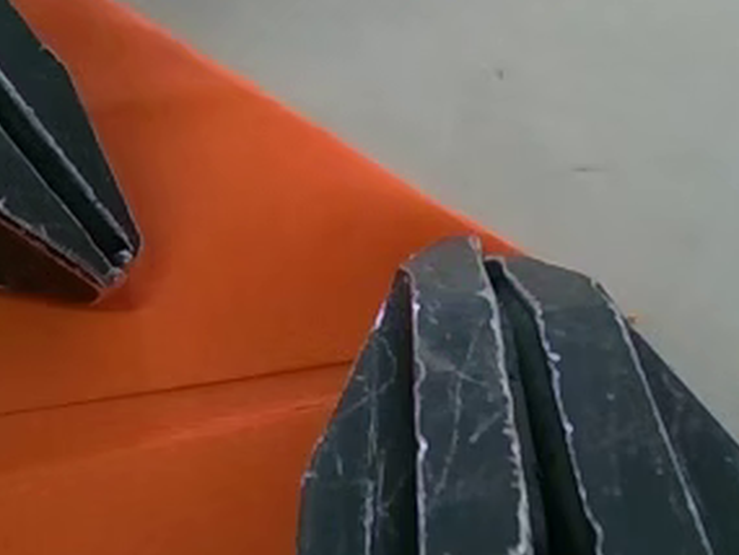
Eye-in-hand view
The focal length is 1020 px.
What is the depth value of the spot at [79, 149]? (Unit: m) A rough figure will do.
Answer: The spot at [79, 149] sits about 0.10 metres away.
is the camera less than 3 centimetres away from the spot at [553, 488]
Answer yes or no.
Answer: no
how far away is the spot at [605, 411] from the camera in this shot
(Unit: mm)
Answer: Looks like 68 millimetres.
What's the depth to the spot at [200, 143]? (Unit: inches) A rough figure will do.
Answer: 4 inches.
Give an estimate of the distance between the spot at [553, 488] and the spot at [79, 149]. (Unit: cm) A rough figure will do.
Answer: About 6 centimetres, straight-line.
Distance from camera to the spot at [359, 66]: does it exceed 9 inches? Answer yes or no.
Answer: no
